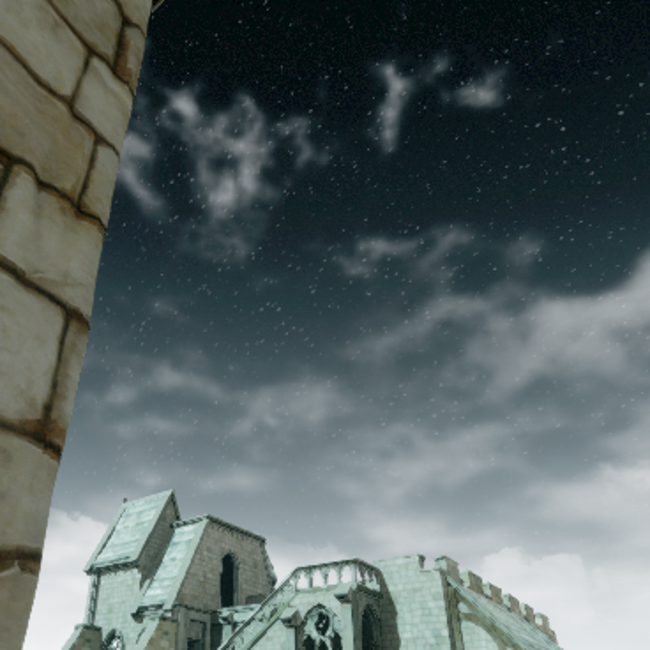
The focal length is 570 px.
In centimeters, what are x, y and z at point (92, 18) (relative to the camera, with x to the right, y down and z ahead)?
(-64, -80, 158)

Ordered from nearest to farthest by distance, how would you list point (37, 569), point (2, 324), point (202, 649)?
point (37, 569), point (2, 324), point (202, 649)

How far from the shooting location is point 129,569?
3398cm

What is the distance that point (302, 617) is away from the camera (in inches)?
1056

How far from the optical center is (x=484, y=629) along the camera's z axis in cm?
2574

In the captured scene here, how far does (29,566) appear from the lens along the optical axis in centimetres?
81

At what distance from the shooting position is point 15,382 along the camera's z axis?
3.04ft

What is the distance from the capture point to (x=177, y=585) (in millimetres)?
31307

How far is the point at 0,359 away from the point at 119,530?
4227 cm

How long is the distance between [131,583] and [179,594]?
15.0 feet

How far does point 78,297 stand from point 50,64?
1.97 ft

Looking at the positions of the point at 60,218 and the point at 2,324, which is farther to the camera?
the point at 60,218

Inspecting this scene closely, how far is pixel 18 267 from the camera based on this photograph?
1.03 meters

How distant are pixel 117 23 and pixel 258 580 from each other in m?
41.4

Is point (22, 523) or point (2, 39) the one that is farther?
point (2, 39)

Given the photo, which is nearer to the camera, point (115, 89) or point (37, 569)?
point (37, 569)

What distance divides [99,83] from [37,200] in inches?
19.0

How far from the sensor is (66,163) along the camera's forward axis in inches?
49.9

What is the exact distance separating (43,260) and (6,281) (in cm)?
11

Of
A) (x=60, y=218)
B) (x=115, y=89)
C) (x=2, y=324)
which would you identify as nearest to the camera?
(x=2, y=324)

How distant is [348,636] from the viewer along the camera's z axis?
25.0m

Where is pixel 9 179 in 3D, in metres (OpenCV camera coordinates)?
(-0.64, -0.29, 1.11)

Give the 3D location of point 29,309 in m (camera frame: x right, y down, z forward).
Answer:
(-0.56, -0.03, 1.02)
